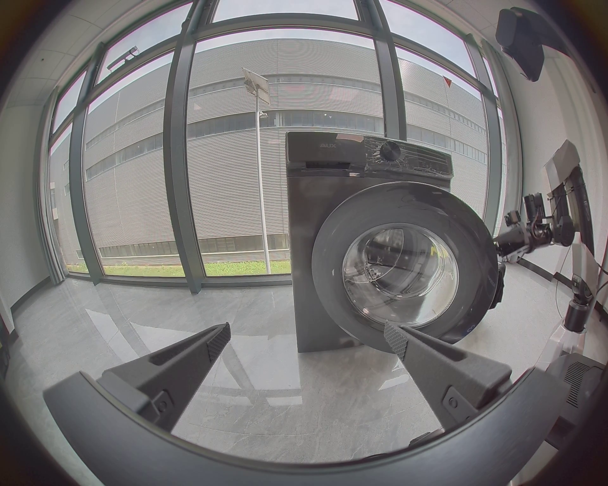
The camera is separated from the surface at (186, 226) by 98 cm.
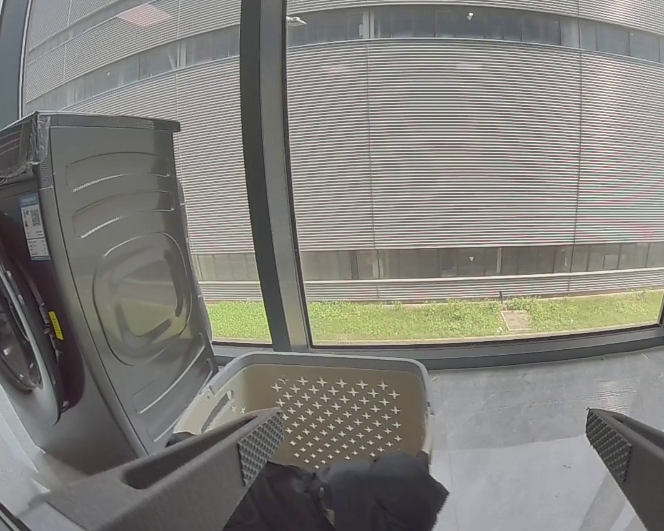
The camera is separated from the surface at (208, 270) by 122 cm.
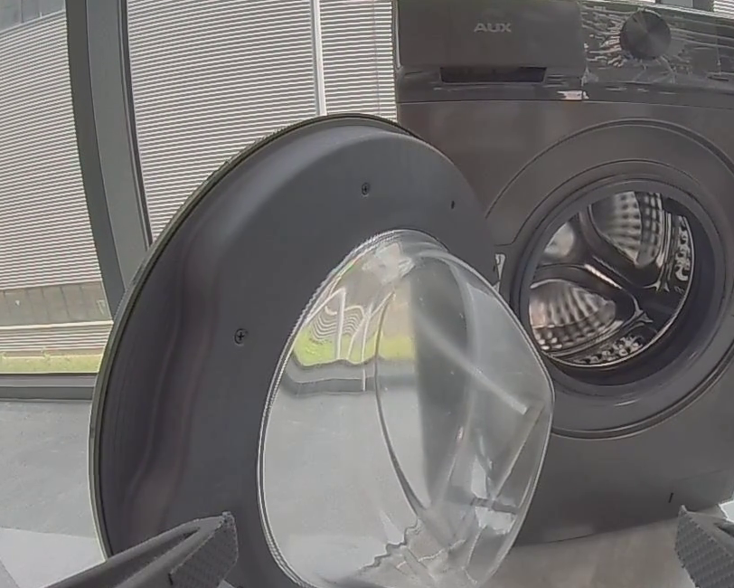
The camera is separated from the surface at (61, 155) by 121 cm.
